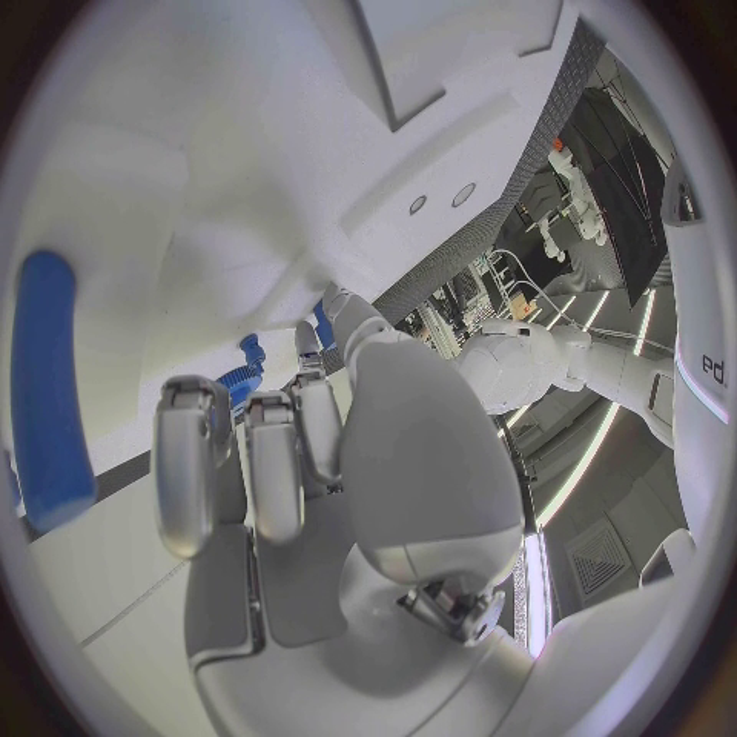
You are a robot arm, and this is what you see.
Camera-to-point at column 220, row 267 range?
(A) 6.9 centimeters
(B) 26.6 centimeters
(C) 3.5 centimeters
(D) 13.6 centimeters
(A)
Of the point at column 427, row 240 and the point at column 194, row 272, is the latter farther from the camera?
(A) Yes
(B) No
(B)
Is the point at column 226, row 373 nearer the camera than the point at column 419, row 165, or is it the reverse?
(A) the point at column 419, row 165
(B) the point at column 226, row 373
(A)
